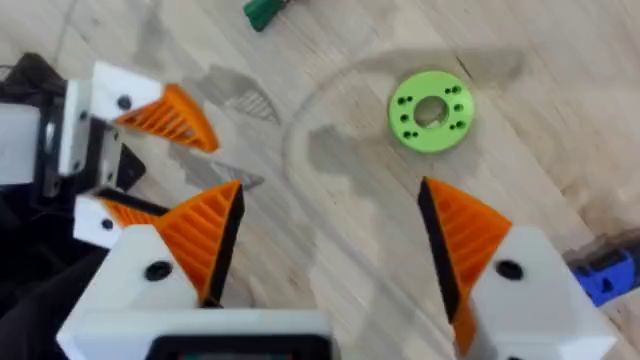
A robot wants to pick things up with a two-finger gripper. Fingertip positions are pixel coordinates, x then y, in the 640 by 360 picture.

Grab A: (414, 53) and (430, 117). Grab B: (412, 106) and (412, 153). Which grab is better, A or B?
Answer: A

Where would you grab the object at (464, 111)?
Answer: [[397, 148], [428, 111]]

